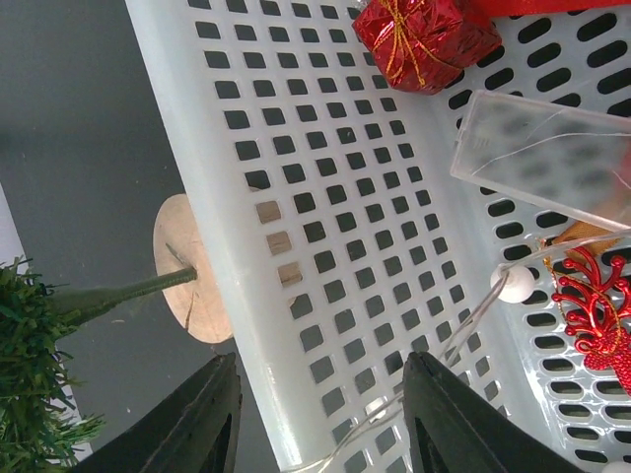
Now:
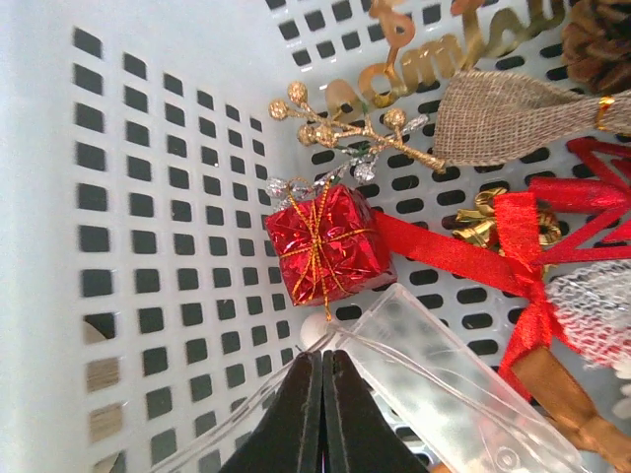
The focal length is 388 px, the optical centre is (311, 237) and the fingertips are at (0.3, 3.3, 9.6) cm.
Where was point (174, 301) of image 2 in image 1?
[290, 103]
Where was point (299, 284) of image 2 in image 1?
[390, 64]
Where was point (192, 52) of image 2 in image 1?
out of view
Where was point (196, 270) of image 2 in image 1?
[303, 80]
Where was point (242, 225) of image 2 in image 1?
[337, 40]
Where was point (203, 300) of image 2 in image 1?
[314, 103]
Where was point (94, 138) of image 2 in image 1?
out of view
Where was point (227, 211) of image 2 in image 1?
[320, 29]
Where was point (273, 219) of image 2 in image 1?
[361, 18]
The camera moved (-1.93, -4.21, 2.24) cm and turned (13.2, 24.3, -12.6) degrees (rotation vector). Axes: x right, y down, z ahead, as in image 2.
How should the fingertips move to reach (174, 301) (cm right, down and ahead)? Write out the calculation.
Same point in image 1: (290, 103)
Lens distortion: small
With the camera's turn undone = (290, 103) rotated by (-13.2, -24.3, 12.6) degrees = (140, 169)
Parallax in y = 169 - 301 = -132 px
Pixels from centre = 169 - 237 = -68 px
Depth = (focal length * move down - pixels from centre * move ahead) / parallax = (388 * (-4.21) - (-68) * 2.24) / (-132) = (-1633.48 - (-152.32)) / (-132) = -1481.16 / (-132) = 11.2 cm
Right of the camera = (x - centre x) * depth / focal length = (174 - 311) * 11.2 / 388 = -4.0 cm
Down from the camera = (y - centre y) * depth / focal length = (301 - 237) * 11.2 / 388 = 1.8 cm
From the fingertips = (right, down, depth) - fingertips = (-4.0, 1.8, 11.2) - (0.3, 3.3, 9.6) = (-4.3, -1.5, 1.6) cm
Would the fingertips close on that exact spot? no
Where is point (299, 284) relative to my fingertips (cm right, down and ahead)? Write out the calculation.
Same point in image 1: (390, 64)
Lens distortion: small
With the camera's turn undone = (390, 64) rotated by (-13.2, -24.3, 12.6) degrees = (248, 166)
Parallax in y = 166 - 284 = -118 px
Pixels from centre = 166 - 237 = -71 px
Depth = (focal length * move down - pixels from centre * move ahead) / parallax = (388 * (-4.21) - (-71) * 2.24) / (-118) = (-1633.48 - (-159.04)) / (-118) = -1474.44 / (-118) = 12.5 cm
Right of the camera = (x - centre x) * depth / focal length = (299 - 311) * 12.5 / 388 = -0.4 cm
Down from the camera = (y - centre y) * depth / focal length = (284 - 237) * 12.5 / 388 = 1.5 cm
From the fingertips = (right, down, depth) - fingertips = (-0.4, 1.5, 12.5) - (0.3, 3.3, 9.6) = (-0.7, -1.8, 2.9) cm
Would the fingertips close on that exact spot? no
